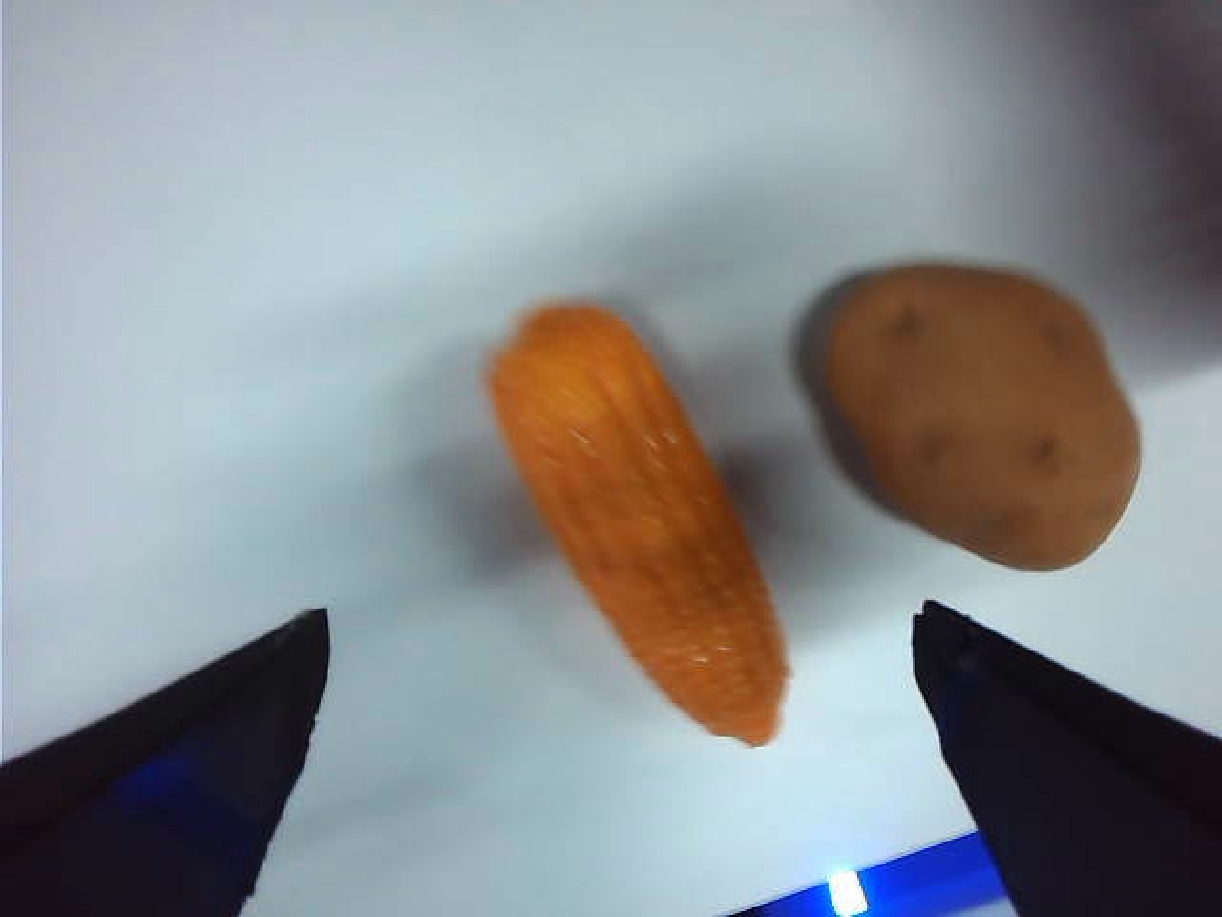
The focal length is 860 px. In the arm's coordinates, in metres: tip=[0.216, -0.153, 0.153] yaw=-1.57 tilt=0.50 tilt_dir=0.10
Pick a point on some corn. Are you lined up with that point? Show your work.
Corn: pixel (640, 522)
Spot straight below the gripper: (645, 614)
Gap right in the image ~ -0.001 m
Gap up in the image ~ 0.023 m
Image right, in the arm's axes = (cos(yaw), sin(yaw)) = (cos(-1.57), sin(-1.57)) = (0.001, -1.000)
Image up, in the arm's axes = (-sin(yaw), cos(yaw)) = (1.000, 0.001)
Move = gap right * image right + gap up * image up = -0.001 * (0.001, -1.000) + 0.023 * (1.000, 0.001) = (0.023, 0.001) m
Target = tip + move = (0.216, -0.153) + (0.023, 0.001) = (0.239, -0.152) m
Length of the move = sqrt(0.023**2 + 0.001**2) = 0.023 m
Lined up (within 0.02 m)? 0.023 >= 0.02, so no
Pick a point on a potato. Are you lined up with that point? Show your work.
Potato: pixel (978, 411)
Spot straight below the gripper: (645, 614)
Gap right in the image ~ 0.080 m
Gap up in the image ~ 0.048 m
Image right, in the arm's axes = (cos(yaw), sin(yaw)) = (cos(-1.57), sin(-1.57)) = (0.001, -1.000)
Image up, in the arm's axes = (-sin(yaw), cos(yaw)) = (1.000, 0.001)
Move = gap right * image right + gap up * image up = 0.080 * (0.001, -1.000) + 0.048 * (1.000, 0.001) = (0.048, -0.080) m
Target = tip + move = (0.216, -0.153) + (0.048, -0.080) = (0.264, -0.233) m
Length of the move = sqrt(0.048**2 + (-0.080)**2) = 0.093 m
Lined up (within 0.02 m)? 0.093 >= 0.02, so no
